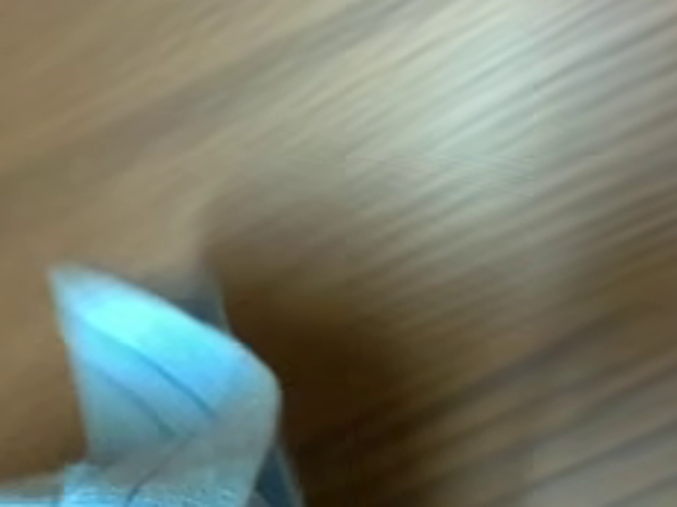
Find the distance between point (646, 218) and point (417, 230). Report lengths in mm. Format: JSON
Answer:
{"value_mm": 48}
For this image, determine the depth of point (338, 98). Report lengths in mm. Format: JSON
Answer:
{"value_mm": 235}
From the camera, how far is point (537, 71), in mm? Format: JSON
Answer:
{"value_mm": 225}
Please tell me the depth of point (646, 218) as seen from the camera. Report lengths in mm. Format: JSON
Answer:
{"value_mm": 223}
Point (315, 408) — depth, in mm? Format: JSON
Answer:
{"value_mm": 243}
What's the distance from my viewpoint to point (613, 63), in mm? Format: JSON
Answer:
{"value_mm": 221}
